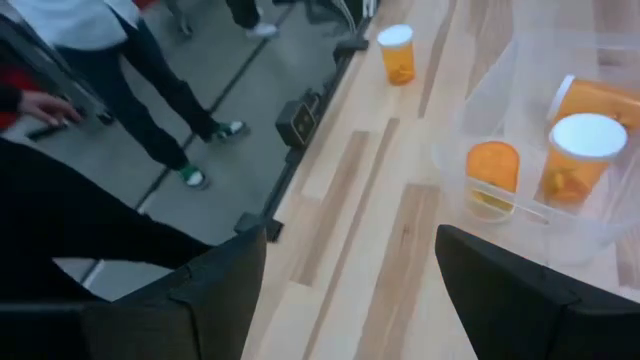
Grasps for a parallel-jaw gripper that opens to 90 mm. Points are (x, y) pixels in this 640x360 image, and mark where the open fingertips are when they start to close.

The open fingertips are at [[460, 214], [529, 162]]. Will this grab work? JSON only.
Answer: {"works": true}

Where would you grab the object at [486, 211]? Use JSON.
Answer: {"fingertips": [[456, 211], [527, 161]]}

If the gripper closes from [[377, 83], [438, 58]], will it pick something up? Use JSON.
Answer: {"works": false, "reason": "misses"}

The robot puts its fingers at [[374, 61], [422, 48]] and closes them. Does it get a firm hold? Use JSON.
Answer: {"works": true}

